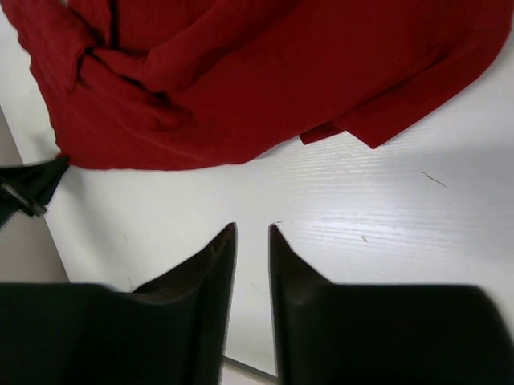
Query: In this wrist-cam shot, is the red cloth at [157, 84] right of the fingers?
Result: no
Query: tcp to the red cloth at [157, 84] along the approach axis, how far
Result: ~19.5 cm
